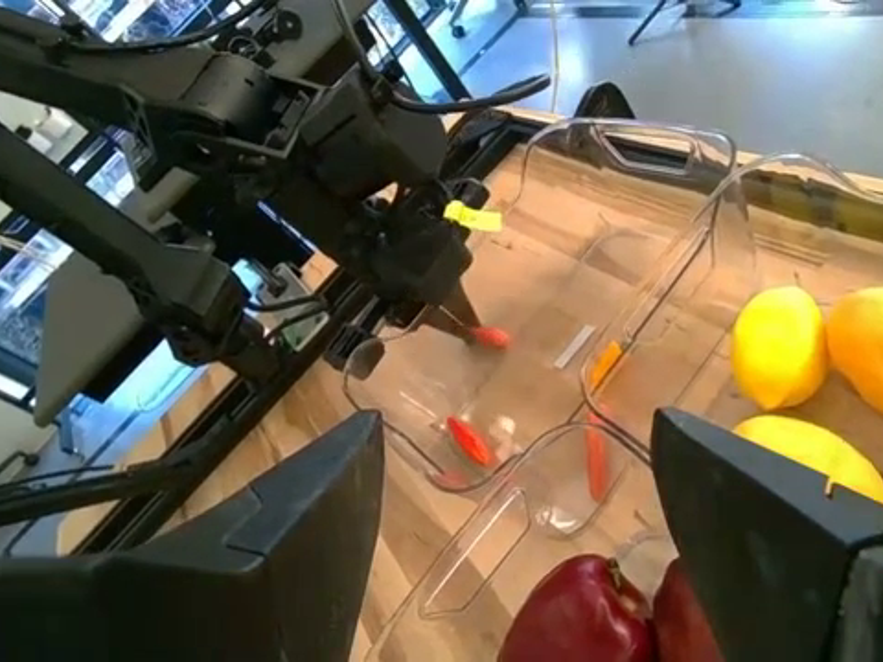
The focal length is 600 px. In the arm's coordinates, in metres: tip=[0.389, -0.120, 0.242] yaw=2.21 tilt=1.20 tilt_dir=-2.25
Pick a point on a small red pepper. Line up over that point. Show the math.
Small red pepper: pixel (468, 440)
Going straight down, the gripper lands: below the picture
Offset right in the picture ≈ -0.172 m
Offset up in the picture ≈ 0.194 m
Picture right, in the arm's axes = (cos(yaw), sin(yaw)) = (cos(2.21), sin(2.21)) = (-0.597, 0.803)
Picture up, in the arm's axes = (-sin(yaw), cos(yaw)) = (-0.803, -0.597)
Move = offset right · picture right + offset up · picture up = -0.172 · (-0.597, 0.803) + 0.194 · (-0.803, -0.597) = (-0.053, -0.254) m
Goal = tip + move = (0.389, -0.120) + (-0.053, -0.254) = (0.336, -0.374) m
Length of the move = √((-0.053)² + (-0.254)²) = 0.259 m
Lined up before the move (within 0.02 m)? 0.259 ≥ 0.02, so no
